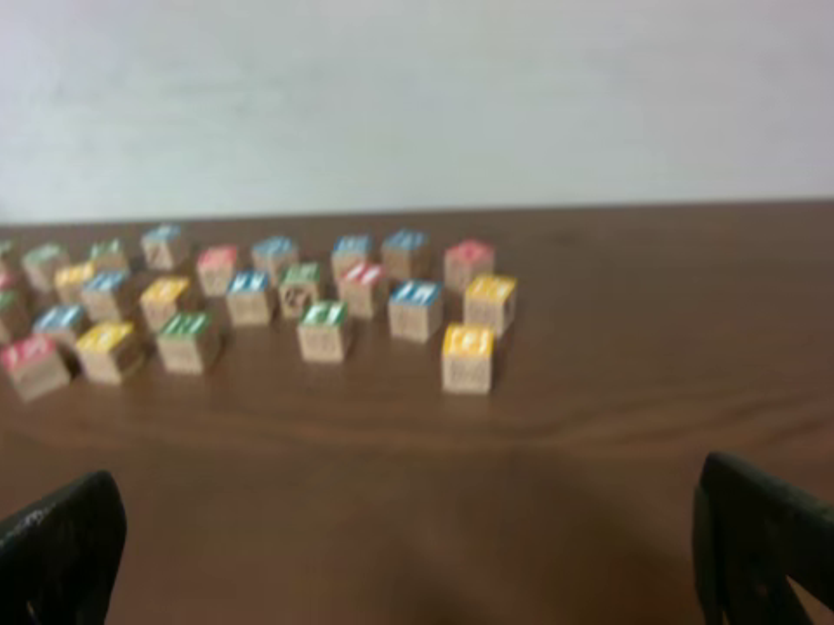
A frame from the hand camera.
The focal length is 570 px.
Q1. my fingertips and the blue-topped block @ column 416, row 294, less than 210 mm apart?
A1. No

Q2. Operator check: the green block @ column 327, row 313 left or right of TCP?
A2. Left, judging by the image.

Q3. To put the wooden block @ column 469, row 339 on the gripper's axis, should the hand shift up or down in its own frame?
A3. To aim directly at the wooden block @ column 469, row 339, the end effector must shift, in its own frame, down.

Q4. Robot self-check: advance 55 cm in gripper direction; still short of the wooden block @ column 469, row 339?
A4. No

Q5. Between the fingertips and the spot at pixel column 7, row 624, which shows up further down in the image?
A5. In the image, the spot at pixel column 7, row 624 appears further down.

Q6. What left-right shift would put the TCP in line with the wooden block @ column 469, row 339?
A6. Roughly 44 mm right for the wooden block @ column 469, row 339.

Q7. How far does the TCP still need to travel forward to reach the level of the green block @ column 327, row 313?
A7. That'd be 286 mm.

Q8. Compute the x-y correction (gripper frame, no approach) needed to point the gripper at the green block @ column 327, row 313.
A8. The in-plane displacement from the gripper axis to the green block @ column 327, row 313 amounts to 51 mm left and 95 mm down.

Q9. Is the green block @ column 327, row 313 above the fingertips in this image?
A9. Yes.

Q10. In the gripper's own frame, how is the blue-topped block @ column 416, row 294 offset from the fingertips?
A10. The fingertips will meet the blue-topped block @ column 416, row 294 after a gripper-frame move of 11 mm right, 86 mm down and 301 mm forward.

